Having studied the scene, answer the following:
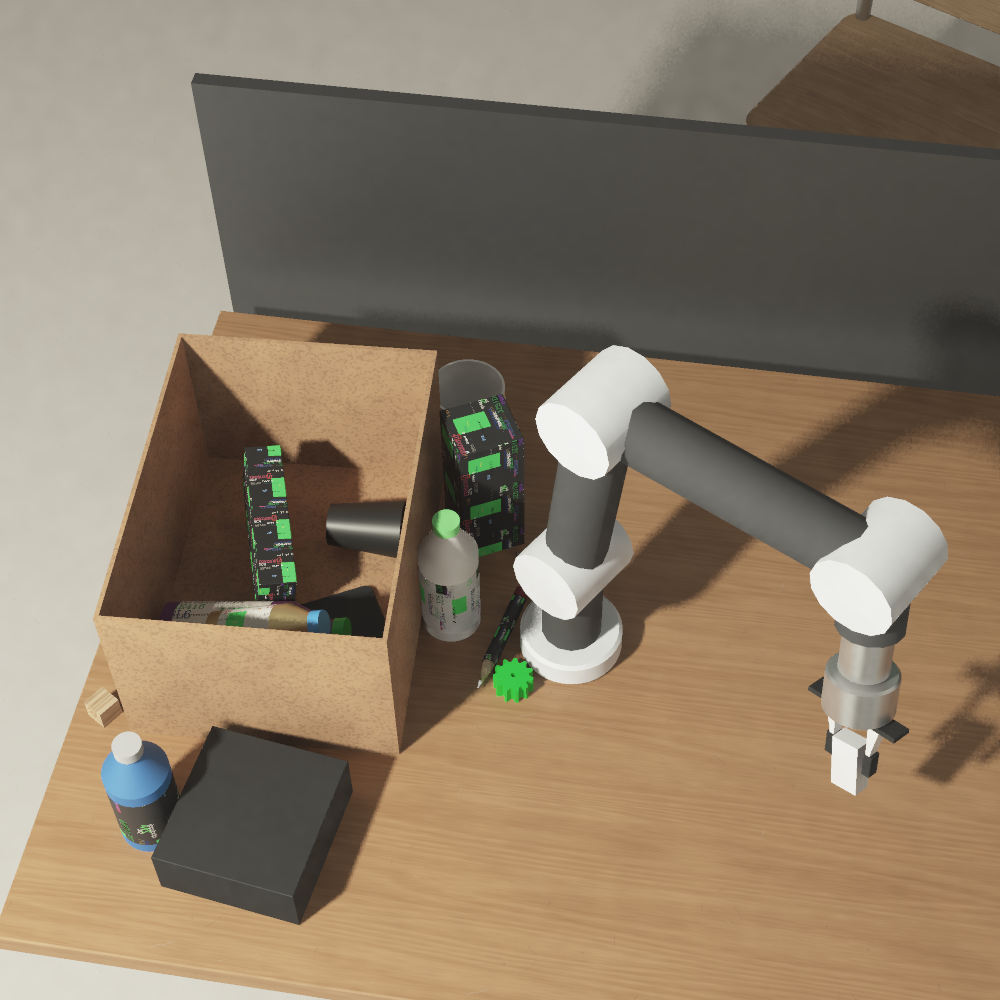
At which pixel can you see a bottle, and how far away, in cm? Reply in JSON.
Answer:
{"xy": [139, 789], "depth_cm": 177.5}

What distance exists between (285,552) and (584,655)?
1.162ft

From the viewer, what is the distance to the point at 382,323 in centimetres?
243.3

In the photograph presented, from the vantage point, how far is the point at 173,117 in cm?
390.9

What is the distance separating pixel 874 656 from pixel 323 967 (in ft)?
2.078

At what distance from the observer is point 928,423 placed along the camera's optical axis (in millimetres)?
2221

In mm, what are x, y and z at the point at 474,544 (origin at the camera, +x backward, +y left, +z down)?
(-1944, 28, 49)

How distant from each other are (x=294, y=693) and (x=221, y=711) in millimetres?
98

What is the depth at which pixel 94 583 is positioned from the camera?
10.238 ft

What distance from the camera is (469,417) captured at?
6.495 feet

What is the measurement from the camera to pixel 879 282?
2225 mm

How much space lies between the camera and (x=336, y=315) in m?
2.435

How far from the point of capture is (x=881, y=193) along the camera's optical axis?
2113 millimetres

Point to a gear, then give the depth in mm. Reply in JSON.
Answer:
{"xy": [513, 680], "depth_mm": 1965}

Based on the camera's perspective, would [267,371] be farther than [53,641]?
No

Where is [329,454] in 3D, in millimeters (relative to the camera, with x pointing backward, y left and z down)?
(-2168, 209, -56)

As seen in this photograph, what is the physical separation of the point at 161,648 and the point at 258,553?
20.2 centimetres

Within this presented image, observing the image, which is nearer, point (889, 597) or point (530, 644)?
point (889, 597)

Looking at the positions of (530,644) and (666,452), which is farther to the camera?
(530,644)
